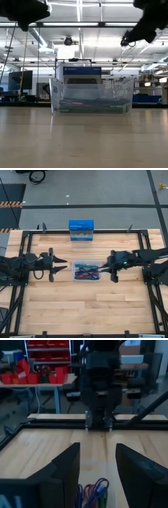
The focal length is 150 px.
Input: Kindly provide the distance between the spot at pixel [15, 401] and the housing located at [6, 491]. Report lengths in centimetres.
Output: 430 centimeters.
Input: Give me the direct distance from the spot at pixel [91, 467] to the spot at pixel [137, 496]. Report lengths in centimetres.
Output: 41 centimeters.
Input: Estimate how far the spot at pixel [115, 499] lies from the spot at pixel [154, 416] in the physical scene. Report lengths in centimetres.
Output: 57 centimeters.
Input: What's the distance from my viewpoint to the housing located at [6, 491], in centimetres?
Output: 3 centimeters.
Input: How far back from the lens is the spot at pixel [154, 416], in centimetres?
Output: 79 centimeters.
